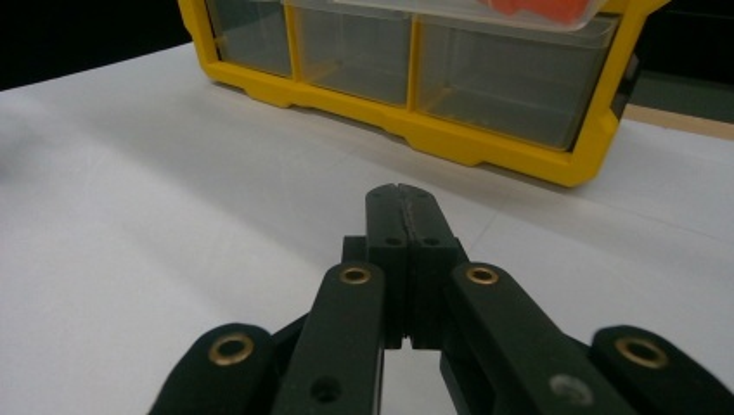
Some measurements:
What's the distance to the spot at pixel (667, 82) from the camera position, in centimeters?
129.0
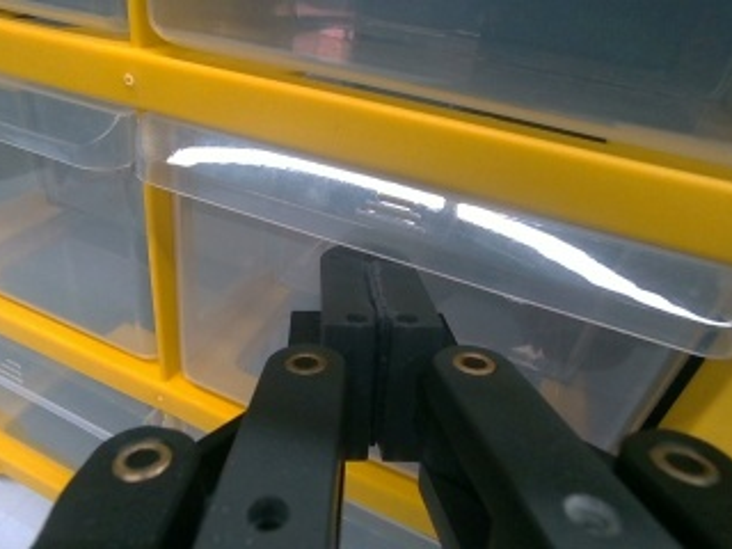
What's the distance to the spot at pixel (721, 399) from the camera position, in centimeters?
9.0
